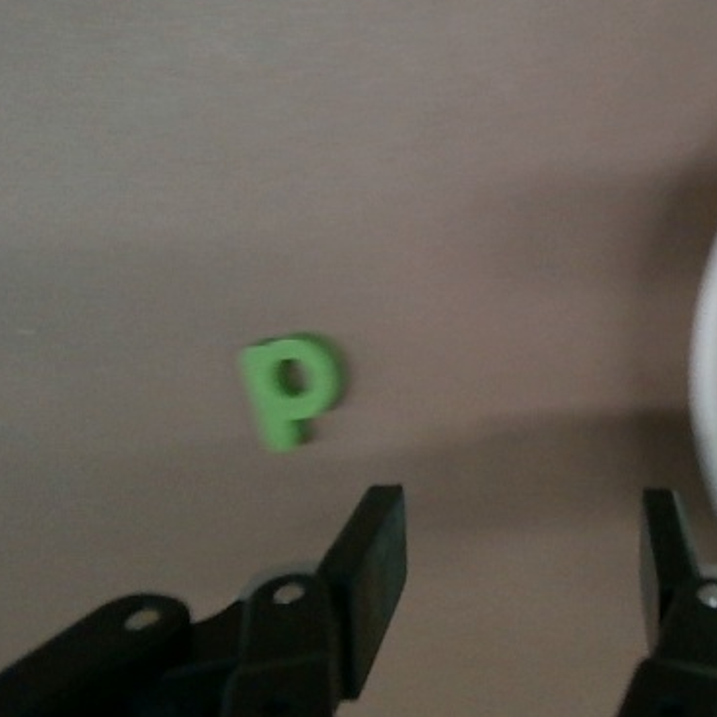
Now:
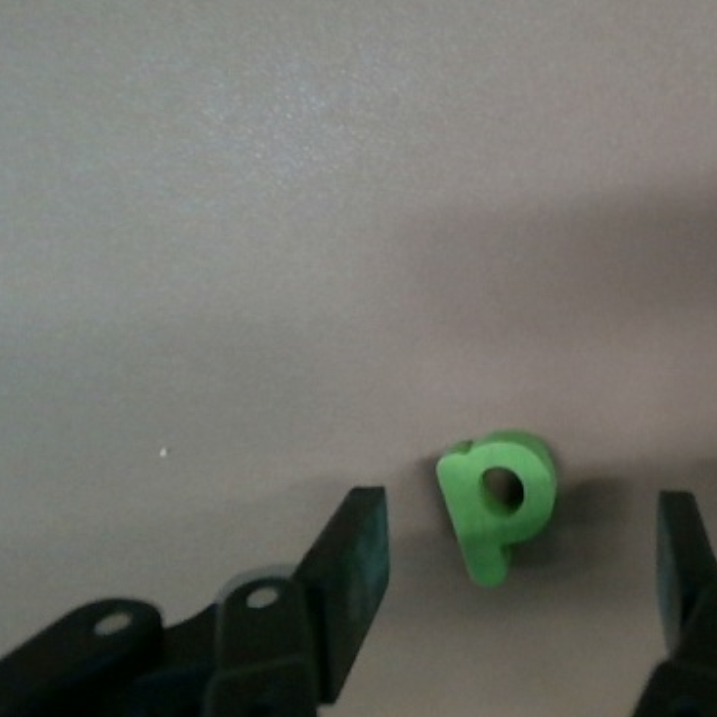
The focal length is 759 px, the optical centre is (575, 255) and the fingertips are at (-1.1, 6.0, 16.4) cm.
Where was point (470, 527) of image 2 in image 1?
[263, 405]
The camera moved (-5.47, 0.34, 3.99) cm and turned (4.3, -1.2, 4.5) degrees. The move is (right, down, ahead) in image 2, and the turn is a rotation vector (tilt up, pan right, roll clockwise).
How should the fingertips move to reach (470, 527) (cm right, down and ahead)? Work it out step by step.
In image 1: (263, 405)
Lens distortion: small
With the camera's turn undone = (263, 405) rotated by (-4.3, 1.2, -4.5) degrees = (291, 488)
Shift in x = 291 - 470 = -179 px
Pixels from centre = 291 - 575 = -284 px
Depth = (focal length × move right - pixels from centre × move ahead) / shift = (759 × (-5.47) - (-284) × 3.99) / (-179) = (-4151.73 - (-1133.16)) / (-179) = -3018.57 / (-179) = 16.9 cm
Right of the camera = (x - centre x) × depth / focal length = (470 - 575) × 16.9 / 759 = -2.3 cm
Down from the camera = (y - centre y) × depth / focal length = (527 - 255) × 16.9 / 759 = 6.1 cm
Offset = (right, down, depth) - fingertips = (-2.3, 6.1, 16.9) - (-1.1, 6.0, 16.4) = (-1.2, 0.1, 0.5) cm
Would the fingertips close on that exact spot? maybe
